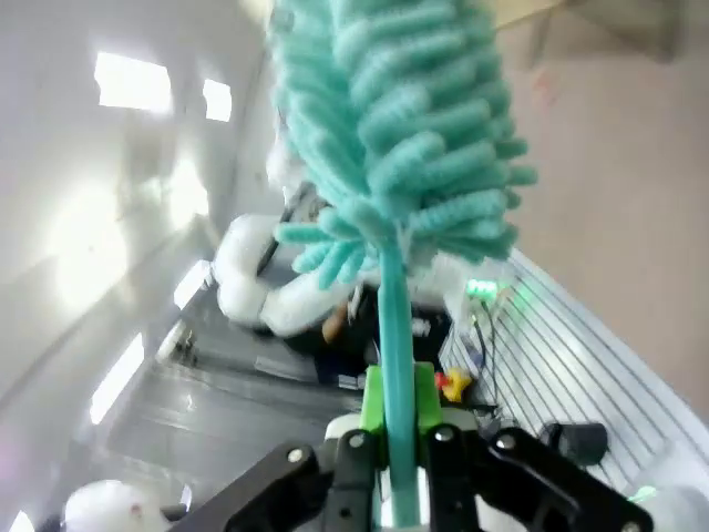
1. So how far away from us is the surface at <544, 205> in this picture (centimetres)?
roughly 65.6 cm
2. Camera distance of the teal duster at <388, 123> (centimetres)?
roughly 12.2 cm
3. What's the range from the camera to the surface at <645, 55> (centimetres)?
roughly 37.6 cm
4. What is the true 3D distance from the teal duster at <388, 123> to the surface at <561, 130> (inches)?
roughly 26.1 in
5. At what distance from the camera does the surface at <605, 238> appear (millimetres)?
roughly 470 mm
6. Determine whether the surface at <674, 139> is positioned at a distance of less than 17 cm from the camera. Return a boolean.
false
